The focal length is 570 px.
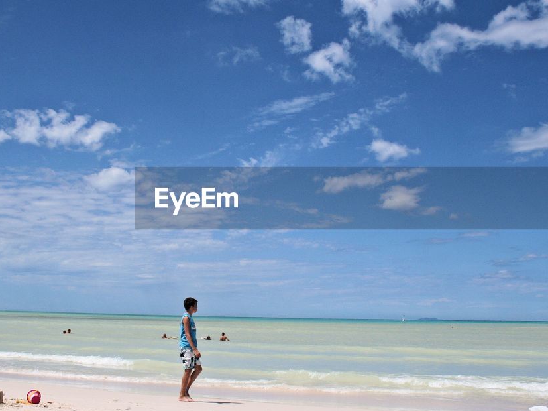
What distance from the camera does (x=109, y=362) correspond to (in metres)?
19.2

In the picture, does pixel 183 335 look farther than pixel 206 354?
No

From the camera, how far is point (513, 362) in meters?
23.1

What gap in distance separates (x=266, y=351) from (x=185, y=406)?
1651cm

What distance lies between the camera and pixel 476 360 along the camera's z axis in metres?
23.6

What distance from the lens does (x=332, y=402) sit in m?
11.8

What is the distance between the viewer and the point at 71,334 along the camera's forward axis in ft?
128

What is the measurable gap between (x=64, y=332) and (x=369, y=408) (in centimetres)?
3640

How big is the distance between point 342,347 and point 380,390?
16.7m

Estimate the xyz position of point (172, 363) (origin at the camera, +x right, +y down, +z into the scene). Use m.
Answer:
(-3.37, 5.26, 18.81)

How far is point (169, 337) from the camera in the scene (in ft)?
127

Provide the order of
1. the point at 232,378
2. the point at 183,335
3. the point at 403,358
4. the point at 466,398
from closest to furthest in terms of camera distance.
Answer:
the point at 183,335 < the point at 466,398 < the point at 232,378 < the point at 403,358

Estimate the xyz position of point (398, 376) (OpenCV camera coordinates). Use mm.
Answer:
(3554, 4910, 16364)

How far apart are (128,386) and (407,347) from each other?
21.6 meters

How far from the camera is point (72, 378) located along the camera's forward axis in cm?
1442

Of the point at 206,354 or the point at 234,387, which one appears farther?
the point at 206,354

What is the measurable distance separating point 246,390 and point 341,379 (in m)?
3.58

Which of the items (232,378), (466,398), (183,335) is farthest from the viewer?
(232,378)

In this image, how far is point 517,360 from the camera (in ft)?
79.1

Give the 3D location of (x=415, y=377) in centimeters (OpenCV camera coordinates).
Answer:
(403, 491, 1631)

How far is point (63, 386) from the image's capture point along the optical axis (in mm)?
12686

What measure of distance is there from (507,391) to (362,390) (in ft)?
11.9
